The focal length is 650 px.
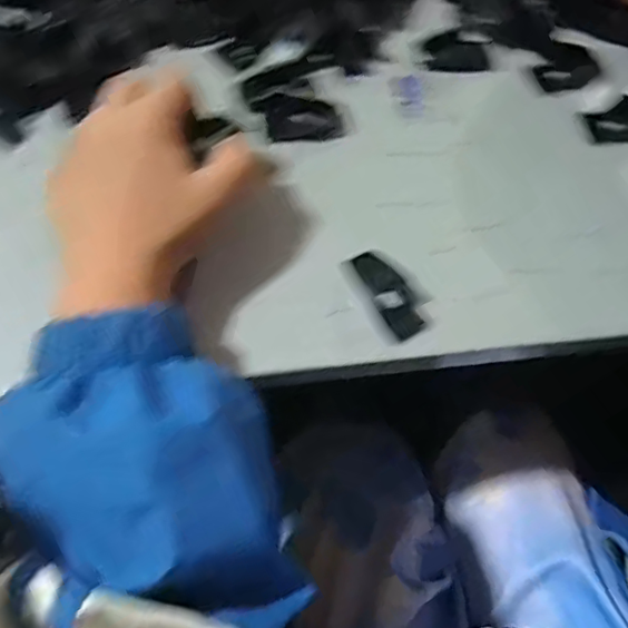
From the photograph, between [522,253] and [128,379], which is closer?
[128,379]

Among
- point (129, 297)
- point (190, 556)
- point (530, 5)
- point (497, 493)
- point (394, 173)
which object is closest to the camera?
point (190, 556)

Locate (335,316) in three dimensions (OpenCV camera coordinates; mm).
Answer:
(9, 1, 276)

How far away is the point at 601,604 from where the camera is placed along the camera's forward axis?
359mm

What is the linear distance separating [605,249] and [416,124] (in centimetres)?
10.8

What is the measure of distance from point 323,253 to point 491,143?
104mm

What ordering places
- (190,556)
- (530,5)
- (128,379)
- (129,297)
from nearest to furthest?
(190,556), (128,379), (129,297), (530,5)

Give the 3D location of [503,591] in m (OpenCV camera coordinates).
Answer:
(0.112, 0.164, 0.383)

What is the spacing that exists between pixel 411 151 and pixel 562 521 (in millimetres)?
236

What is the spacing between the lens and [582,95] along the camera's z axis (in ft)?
1.098

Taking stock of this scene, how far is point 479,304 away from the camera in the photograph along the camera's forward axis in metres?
0.286

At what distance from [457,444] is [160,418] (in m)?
0.277

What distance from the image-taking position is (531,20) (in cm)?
34.4

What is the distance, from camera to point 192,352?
23.2 cm

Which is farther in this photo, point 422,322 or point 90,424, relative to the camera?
point 422,322

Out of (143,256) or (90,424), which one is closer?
(90,424)

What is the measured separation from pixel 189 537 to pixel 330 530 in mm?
217

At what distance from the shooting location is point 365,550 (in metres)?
0.376

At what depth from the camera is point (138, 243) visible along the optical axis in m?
0.237

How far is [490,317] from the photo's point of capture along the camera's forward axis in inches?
11.19

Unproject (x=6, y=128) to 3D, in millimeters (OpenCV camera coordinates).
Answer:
(-146, -88, 306)

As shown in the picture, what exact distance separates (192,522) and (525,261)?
0.192m

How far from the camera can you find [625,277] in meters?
0.296
